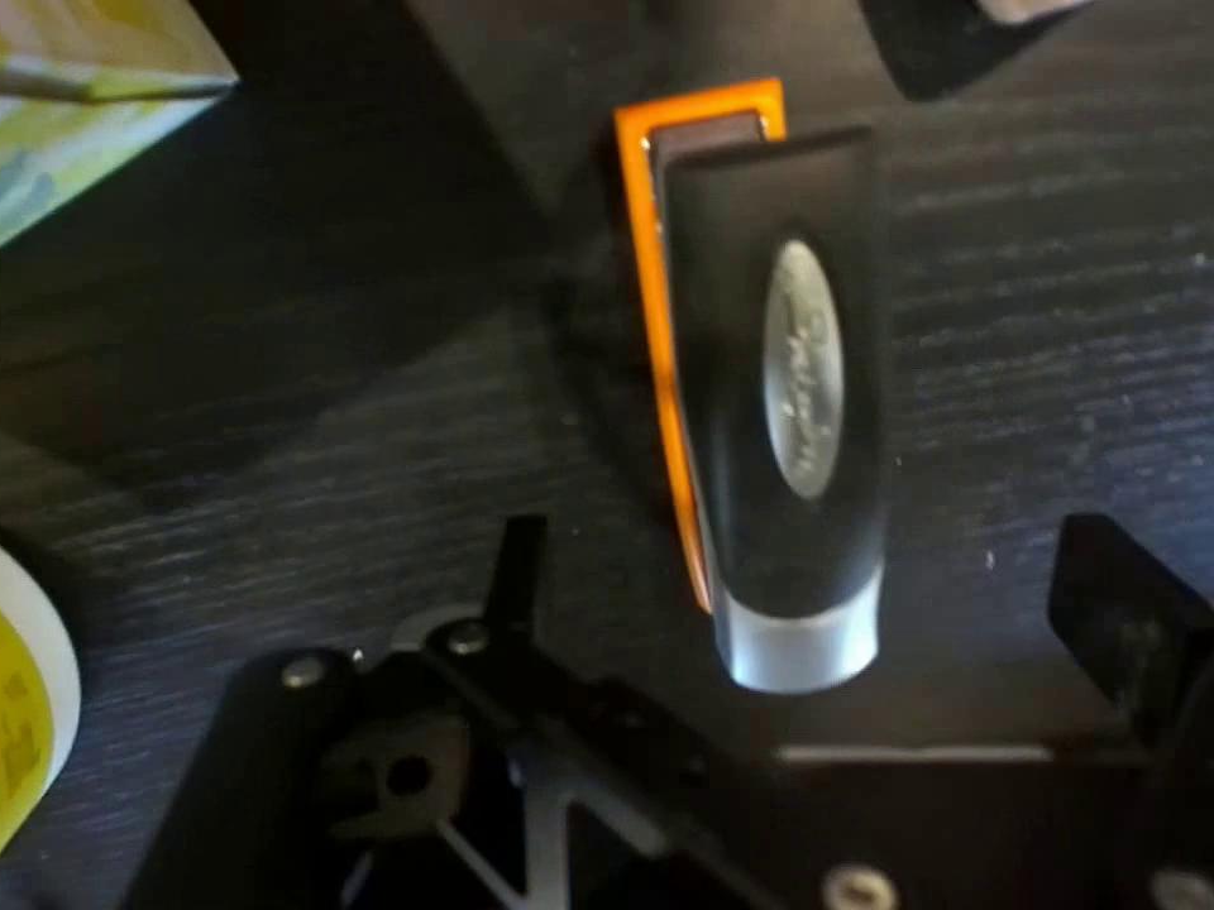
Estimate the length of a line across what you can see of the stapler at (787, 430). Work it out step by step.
True size ~ 12.3 cm
Edges: (737, 85), (825, 688)
Size in pixels = sqrt((825 - 737)**2 + (688 - 85)**2) = 609 px
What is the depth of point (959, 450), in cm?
23.6
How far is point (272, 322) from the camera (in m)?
0.209
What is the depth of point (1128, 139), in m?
0.211
